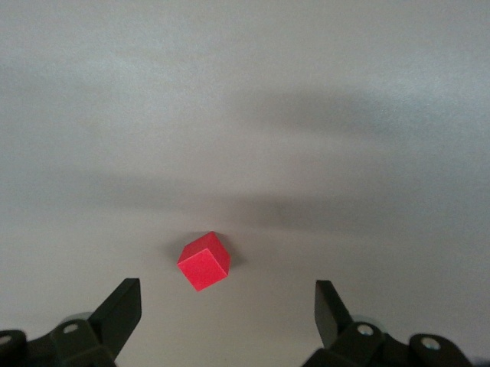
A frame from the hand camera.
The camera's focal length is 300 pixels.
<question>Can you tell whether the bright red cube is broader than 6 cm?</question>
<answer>no</answer>
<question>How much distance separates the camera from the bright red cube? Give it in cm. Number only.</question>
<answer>26.1</answer>
